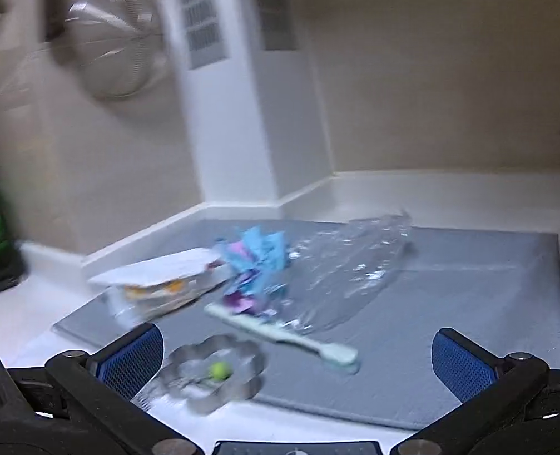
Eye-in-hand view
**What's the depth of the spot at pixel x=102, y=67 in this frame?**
It's 19.3in away.

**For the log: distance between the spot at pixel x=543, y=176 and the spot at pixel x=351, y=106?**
It comes to 11.9in.

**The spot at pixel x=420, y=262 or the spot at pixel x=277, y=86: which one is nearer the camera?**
The spot at pixel x=420, y=262 is nearer.

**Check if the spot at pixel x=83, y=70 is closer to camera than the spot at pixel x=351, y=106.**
yes

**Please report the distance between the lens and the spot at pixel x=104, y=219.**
20.8in or so.

